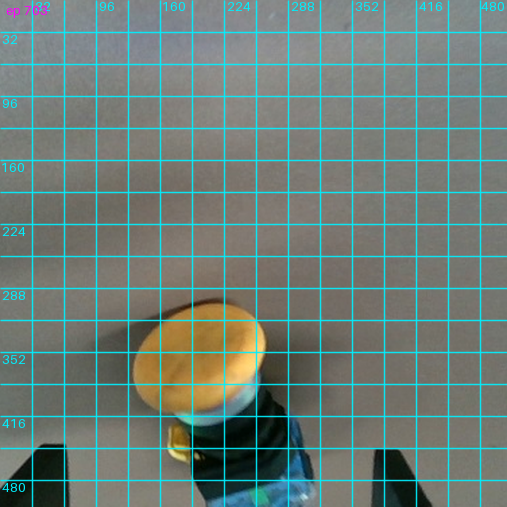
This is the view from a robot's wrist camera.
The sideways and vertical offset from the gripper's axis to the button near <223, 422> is 0.2 centimetres to the right and 2.2 centimetres up.
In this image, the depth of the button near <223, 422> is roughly 15.1 centimetres.
